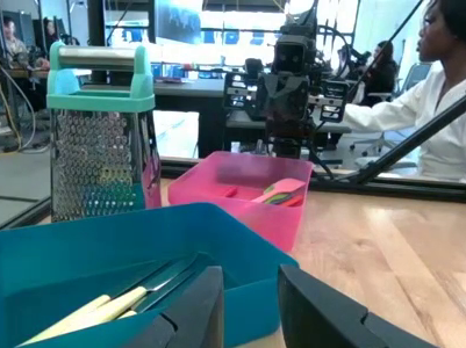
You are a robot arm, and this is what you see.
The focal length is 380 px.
To center the gripper on the handle @ 90,305, go left or right?
left
Does the blue tray @ 43,260 appear on the right-hand side relative to the gripper? (Y/N)
N
How much farther forward along the approach axis is the blue tray @ 43,260 than the fingertips?
approx. 0.256 metres
The handle @ 90,305 — how far ahead of the fingertips along the approach axis?
approx. 0.202 metres
Up or down, in the image from the gripper's camera, to point the fingers at the handle @ 90,305?
down
